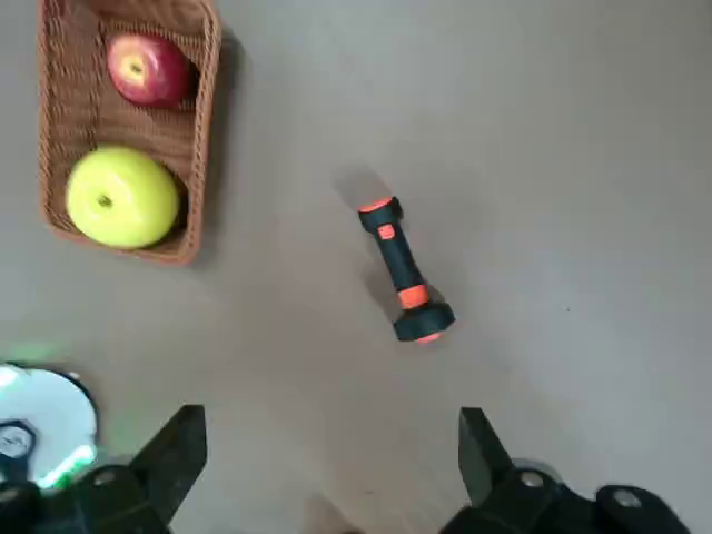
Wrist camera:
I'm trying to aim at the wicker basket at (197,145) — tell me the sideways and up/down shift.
17.3 cm to the left, then 14.9 cm up
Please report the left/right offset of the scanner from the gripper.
5.1 cm to the right
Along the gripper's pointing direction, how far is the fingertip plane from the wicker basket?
33.2 cm
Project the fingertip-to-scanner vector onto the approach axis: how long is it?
33.8 cm
